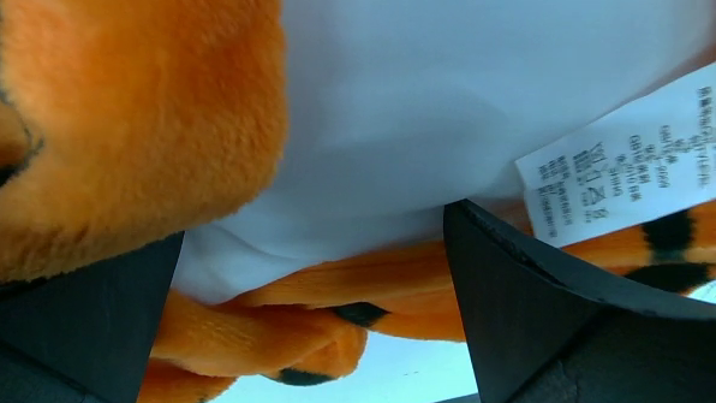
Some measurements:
[request] Verify: TCP axis passes within 1in of the pillowcase @ x=428, y=60. Return a boolean.
[reply] False
[request] Does the end effector need a leftward or rightward shift to align with the pillow @ x=464, y=35? Answer in a sentence.
[reply] To line up with the pillow @ x=464, y=35, the gripper must shift right.
[request] I'd like the distance from the camera to the pillowcase @ x=428, y=60. In inches, please. Roughly is fine. Answer in a sentence.
[reply] The depth of the pillowcase @ x=428, y=60 is 4in.
[request] Tell me the distance from the viewpoint to the pillow @ x=464, y=35. In inches, please. Roughly is fine. Answer in a sentence.
[reply] The pillow @ x=464, y=35 appears at a camera distance of 4in.
